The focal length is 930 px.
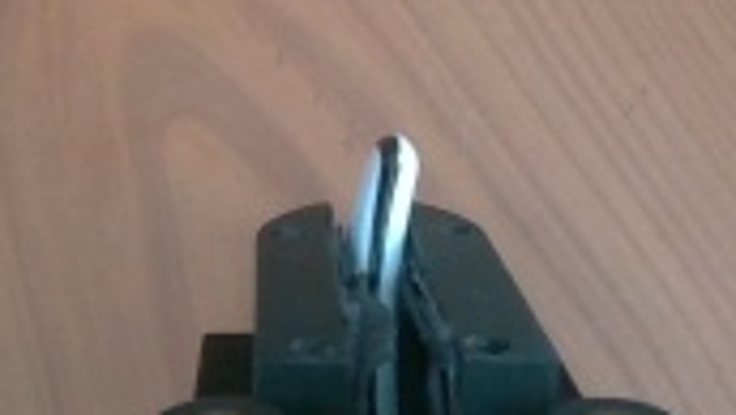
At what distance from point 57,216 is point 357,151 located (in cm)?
4.4

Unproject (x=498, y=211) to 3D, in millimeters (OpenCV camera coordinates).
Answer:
(18, 1, 131)

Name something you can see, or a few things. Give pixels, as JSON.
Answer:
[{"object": "thin metal utensil handle", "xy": [387, 190]}]

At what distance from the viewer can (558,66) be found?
0.449ft

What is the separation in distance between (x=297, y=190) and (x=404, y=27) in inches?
1.14

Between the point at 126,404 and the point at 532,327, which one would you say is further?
the point at 126,404

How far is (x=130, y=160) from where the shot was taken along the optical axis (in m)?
0.13

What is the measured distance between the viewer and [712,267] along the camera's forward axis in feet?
0.42

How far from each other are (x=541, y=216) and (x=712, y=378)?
0.100 feet

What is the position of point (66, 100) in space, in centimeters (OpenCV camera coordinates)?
(-4.5, -1.6, 13.6)

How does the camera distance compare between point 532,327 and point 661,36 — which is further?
point 661,36

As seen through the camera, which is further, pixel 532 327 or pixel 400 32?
pixel 400 32

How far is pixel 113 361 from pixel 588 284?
0.07 m

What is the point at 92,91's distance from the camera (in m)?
0.14

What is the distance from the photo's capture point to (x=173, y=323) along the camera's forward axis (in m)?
0.13

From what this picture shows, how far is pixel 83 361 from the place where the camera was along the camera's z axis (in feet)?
0.42

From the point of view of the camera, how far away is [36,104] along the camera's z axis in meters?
0.14

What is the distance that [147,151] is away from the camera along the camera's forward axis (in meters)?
0.13
